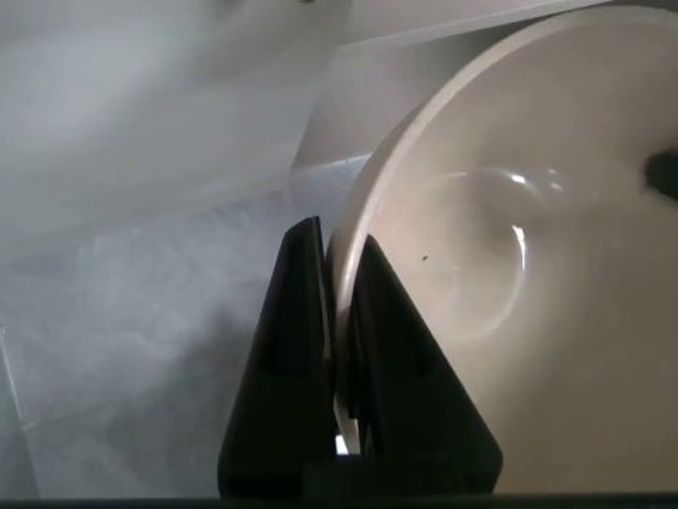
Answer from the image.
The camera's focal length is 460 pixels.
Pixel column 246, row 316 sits 66.9 centimetres from the camera.
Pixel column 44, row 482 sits 60.4 centimetres from the camera.
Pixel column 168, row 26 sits 19.4 centimetres from the camera.
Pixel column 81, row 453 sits 61.7 centimetres from the camera.
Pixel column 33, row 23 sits 16.5 centimetres from the camera.
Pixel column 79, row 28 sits 17.6 centimetres from the camera.
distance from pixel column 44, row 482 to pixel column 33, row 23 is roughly 67.3 centimetres
